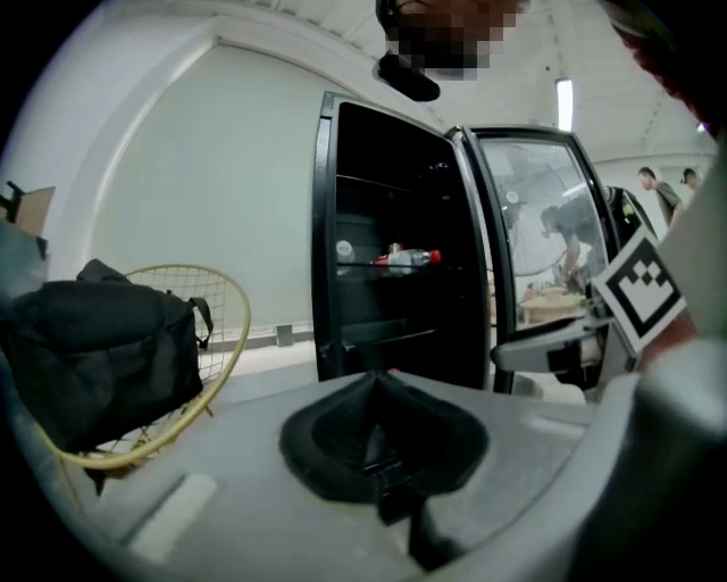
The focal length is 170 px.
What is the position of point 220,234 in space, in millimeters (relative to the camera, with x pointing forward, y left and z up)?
(587, 639, 233)

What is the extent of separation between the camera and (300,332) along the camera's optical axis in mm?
826

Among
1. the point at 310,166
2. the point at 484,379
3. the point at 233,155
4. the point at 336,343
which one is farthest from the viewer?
the point at 310,166

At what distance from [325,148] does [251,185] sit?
75.5cm

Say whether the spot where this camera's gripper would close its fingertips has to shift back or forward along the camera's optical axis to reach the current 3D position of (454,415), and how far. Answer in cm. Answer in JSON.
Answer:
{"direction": "back", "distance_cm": 5.3}

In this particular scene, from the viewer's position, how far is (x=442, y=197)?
0.428 m

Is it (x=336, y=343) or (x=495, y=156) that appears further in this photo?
(x=495, y=156)

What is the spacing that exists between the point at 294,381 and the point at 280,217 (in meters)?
0.740

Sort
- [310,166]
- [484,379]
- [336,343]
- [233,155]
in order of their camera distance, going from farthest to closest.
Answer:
[310,166] > [233,155] > [484,379] > [336,343]

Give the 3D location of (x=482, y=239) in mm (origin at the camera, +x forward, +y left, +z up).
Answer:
(351, -263, 115)

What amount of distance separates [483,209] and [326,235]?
14.30 inches

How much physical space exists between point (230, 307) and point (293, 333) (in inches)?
12.59

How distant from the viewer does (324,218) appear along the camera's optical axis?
18.8cm

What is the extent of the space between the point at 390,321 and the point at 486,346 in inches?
12.48

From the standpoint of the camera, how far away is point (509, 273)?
290 mm

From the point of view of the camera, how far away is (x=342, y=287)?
518 mm

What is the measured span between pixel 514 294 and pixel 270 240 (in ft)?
2.970

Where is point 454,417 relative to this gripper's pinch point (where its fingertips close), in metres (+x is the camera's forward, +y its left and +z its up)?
(-0.055, -0.027, 0.001)

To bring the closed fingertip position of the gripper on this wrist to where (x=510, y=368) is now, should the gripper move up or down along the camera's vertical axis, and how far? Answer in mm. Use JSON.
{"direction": "down", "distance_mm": 26}

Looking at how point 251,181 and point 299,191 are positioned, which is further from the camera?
point 299,191

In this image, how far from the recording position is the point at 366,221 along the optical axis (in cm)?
56.8

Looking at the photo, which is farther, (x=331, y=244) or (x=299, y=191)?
(x=299, y=191)

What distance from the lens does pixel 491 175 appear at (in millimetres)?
322

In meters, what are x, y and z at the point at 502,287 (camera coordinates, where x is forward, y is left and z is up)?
(0.297, -0.270, 0.003)

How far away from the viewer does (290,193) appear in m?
0.786

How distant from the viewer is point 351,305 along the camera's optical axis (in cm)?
52.7

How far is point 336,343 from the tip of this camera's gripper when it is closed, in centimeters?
8.5
